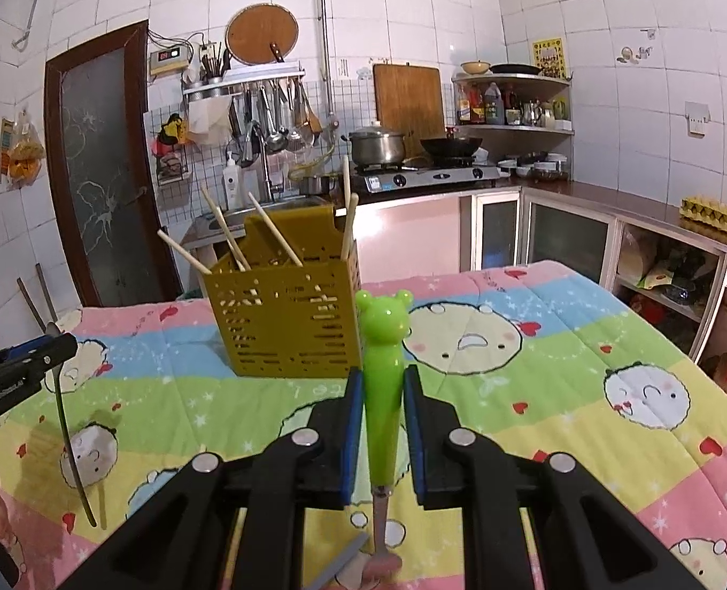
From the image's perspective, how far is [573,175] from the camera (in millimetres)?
1653

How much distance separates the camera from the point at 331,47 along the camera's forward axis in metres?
1.381

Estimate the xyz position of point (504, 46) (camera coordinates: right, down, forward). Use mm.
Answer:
(993, -1796, 1709)

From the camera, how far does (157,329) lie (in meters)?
0.457

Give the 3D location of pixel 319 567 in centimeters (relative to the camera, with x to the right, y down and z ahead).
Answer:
(-3.2, 18.0, 16.1)

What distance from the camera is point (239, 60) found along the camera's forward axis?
1.231m

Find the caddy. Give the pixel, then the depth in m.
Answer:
(284, 317), 0.320 m

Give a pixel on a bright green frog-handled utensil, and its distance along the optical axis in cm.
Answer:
(383, 355), 10.9 cm

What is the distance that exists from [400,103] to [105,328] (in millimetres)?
1757

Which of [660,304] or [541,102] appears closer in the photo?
[660,304]

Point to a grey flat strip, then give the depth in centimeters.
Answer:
(338, 563), 16.3 centimeters

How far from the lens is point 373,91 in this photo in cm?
156.4

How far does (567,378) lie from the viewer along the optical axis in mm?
275

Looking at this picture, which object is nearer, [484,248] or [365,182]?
[365,182]

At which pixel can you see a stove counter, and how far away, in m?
(433, 173), 1.343 m

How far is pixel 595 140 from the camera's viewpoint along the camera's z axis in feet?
4.631

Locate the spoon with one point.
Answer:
(72, 461)

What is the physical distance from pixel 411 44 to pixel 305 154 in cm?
95.2

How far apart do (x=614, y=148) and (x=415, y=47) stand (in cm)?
130.7

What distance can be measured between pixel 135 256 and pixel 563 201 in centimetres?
212.3

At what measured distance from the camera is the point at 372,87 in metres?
1.553

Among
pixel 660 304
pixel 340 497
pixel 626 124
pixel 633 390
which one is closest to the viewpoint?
pixel 340 497
